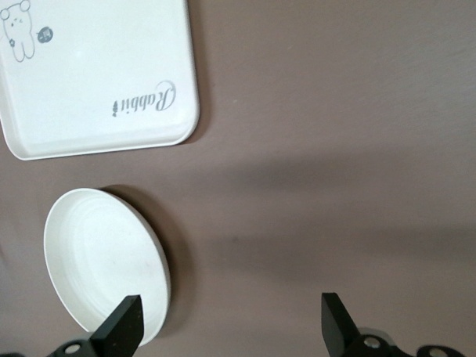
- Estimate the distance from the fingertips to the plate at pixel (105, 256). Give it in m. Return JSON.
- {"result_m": 0.279}
